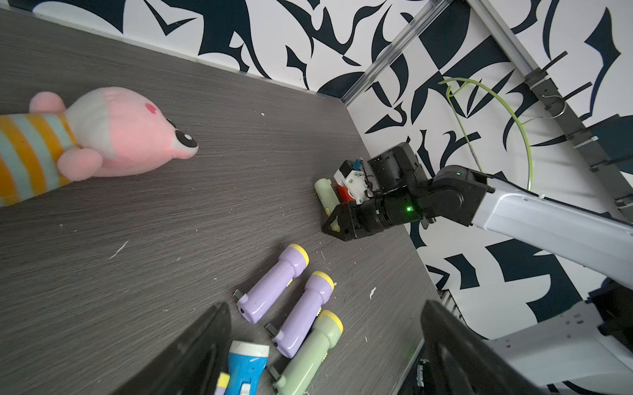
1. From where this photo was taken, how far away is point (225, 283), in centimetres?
It's about 31.9 centimetres away.
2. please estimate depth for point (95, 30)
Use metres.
Around 0.365 metres.
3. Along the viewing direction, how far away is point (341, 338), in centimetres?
About 40.2 centimetres from the camera.
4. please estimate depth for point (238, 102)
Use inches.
19.4 inches, roughly.
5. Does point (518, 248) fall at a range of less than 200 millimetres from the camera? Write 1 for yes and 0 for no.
0
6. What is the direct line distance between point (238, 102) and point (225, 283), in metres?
It's about 0.358 metres.
